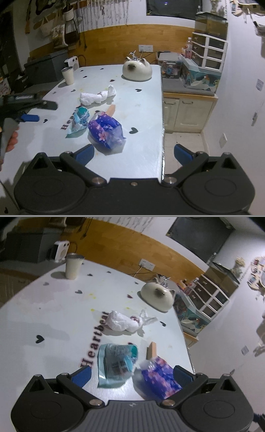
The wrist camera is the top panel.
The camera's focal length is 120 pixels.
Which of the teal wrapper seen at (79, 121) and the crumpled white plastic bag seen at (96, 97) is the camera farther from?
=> the crumpled white plastic bag
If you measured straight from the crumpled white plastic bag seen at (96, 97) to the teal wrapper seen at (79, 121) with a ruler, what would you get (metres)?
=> ~0.148 m
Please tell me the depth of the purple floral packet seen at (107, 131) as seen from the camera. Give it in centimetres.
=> ~30.7 cm
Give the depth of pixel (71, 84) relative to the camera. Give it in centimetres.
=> ~69.5 cm
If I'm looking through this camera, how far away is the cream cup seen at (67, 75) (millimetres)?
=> ~647 mm
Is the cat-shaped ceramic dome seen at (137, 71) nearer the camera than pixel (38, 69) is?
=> yes
